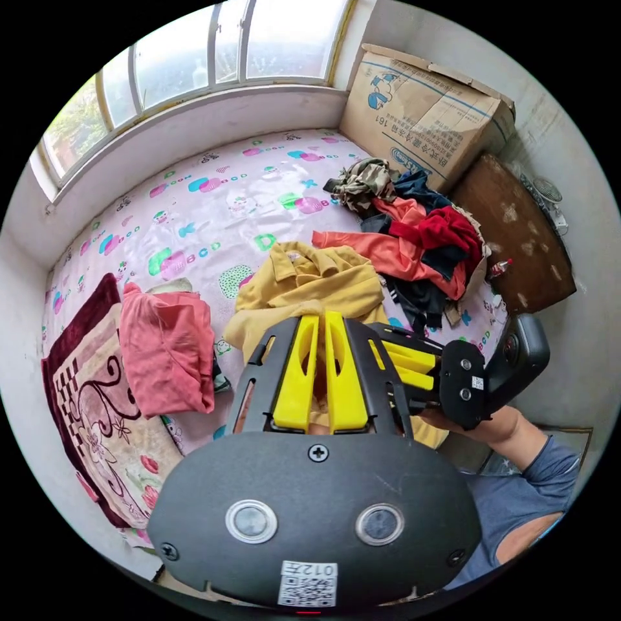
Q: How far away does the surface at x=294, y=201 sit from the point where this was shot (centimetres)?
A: About 79.1 centimetres.
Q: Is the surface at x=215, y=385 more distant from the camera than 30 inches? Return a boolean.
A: False
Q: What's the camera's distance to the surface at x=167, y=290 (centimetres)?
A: About 47.2 centimetres.
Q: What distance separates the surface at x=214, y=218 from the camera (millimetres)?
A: About 703 millimetres.
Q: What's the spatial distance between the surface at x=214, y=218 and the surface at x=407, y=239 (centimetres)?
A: About 86.1 centimetres.
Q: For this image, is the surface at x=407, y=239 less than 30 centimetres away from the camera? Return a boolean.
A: False
